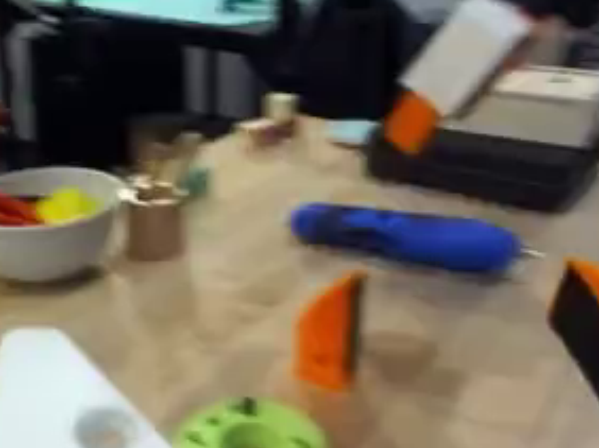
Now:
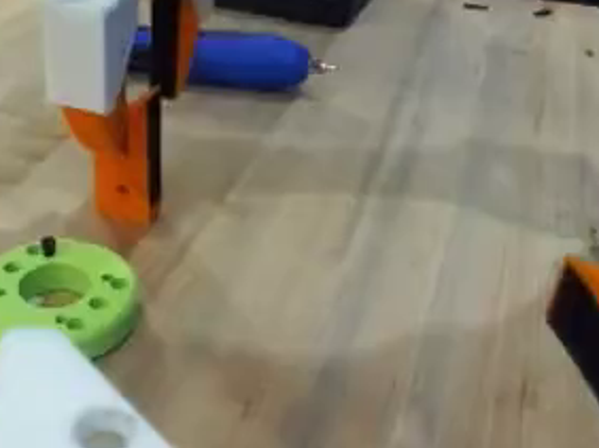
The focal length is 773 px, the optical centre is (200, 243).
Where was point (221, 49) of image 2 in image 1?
[427, 231]
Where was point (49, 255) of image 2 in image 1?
[248, 414]
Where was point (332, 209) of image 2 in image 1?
[528, 393]
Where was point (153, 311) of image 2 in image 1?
out of view
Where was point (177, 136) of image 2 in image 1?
[377, 311]
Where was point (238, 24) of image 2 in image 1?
[447, 208]
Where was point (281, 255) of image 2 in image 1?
[471, 438]
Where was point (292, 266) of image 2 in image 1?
out of view
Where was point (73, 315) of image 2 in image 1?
out of view
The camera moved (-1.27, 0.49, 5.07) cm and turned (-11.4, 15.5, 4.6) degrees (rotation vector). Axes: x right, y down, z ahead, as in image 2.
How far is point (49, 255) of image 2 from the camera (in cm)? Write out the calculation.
Match in image 1: (248, 414)
Lens distortion: small
With the camera's turn undone = (248, 414) rotated by (11.4, -15.5, -4.6) degrees = (45, 262)
Disparity in y = 262 - 255 = 7 px, too small to triangulate
Depth ≈ 43.1 cm
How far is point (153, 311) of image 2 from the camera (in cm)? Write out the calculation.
Match in image 1: out of view, so can't triangulate
Depth ≈ 42.9 cm
